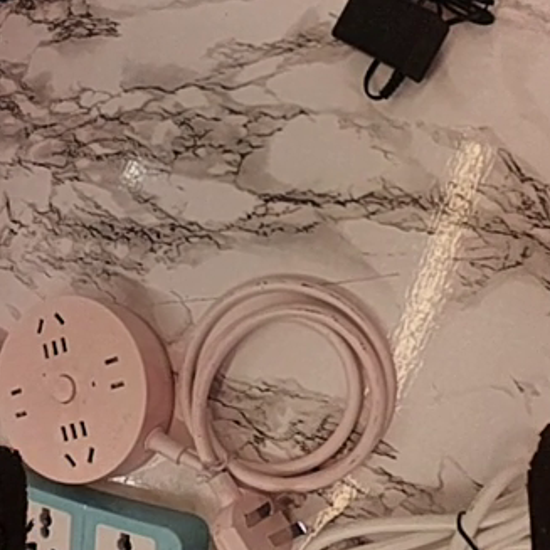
farther from the fingertips — the teal power strip or the pink plug?
A) the teal power strip
B) the pink plug
A)

Does the pink round socket appear to the right of the jaws?
A) No
B) Yes
A)

Which way in the image, up or down, should the robot move the teal power strip to put it at the pink round socket?
A) down
B) up
B)

